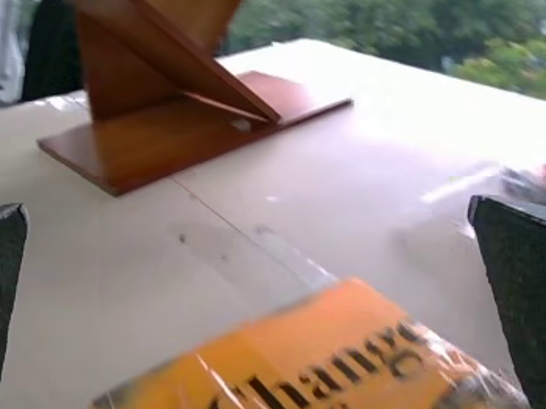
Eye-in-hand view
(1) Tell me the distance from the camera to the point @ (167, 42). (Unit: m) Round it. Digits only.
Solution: 0.51
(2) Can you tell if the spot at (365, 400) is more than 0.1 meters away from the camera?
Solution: yes
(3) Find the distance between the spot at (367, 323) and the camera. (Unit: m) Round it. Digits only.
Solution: 0.27
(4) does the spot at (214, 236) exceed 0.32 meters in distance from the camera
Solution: yes
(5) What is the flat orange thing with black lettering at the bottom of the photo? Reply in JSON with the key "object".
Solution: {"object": "book"}
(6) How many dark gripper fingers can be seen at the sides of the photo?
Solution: There are two dark gripper fingers, one on each side.
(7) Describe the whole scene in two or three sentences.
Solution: A pale, glossy tabletop fills most of the view, with a brown wooden stand made of angled boards near the back and a shiny orange item with black lettering at the front. Green foliage shows beyond the table's far edge. Dark gripper fingers come in from the left and right sides, and the image is somewhat blurry.
